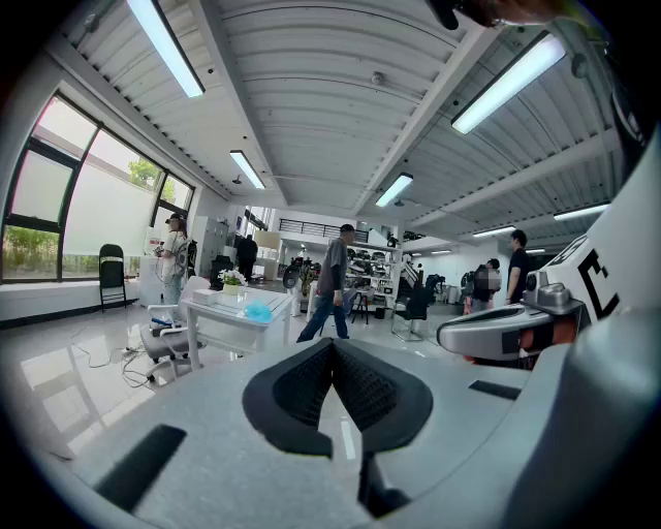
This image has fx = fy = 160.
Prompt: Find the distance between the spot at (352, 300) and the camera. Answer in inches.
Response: 95.8 inches.

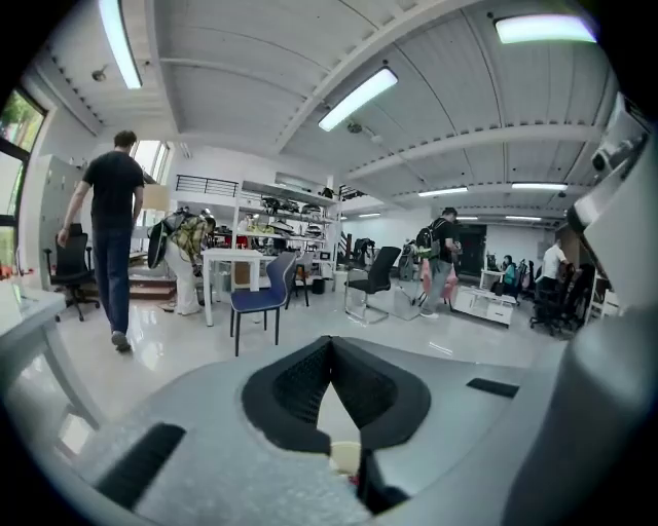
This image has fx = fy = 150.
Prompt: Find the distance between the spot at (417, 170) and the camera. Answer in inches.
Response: 121.0 inches.

